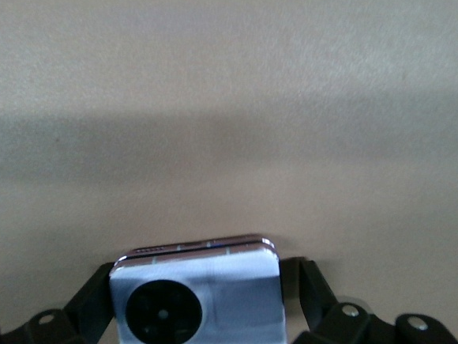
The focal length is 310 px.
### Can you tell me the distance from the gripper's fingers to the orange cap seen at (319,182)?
Not visible.

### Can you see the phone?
Yes.

